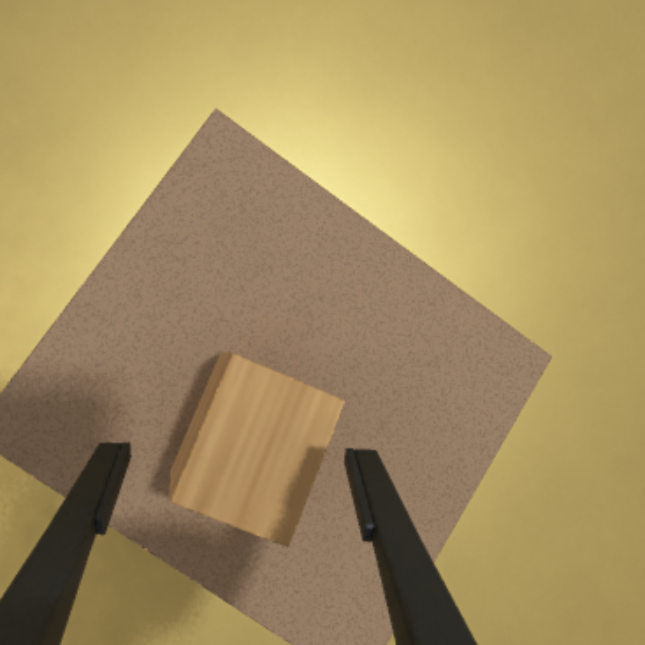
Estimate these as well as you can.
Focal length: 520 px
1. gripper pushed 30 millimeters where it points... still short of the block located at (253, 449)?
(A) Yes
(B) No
(B) No
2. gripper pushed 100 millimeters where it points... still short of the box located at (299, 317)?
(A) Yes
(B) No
(B) No
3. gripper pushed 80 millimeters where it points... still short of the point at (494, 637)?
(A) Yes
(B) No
(B) No
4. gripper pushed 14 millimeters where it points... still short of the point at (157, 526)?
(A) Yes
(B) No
(A) Yes
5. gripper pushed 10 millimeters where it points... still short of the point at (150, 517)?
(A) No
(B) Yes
(B) Yes
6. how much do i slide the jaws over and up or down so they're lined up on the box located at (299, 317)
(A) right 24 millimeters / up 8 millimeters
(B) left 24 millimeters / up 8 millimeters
(A) right 24 millimeters / up 8 millimeters
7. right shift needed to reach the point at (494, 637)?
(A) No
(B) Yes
(B) Yes
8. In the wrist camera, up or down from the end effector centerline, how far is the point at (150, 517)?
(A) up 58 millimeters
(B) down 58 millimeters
(B) down 58 millimeters
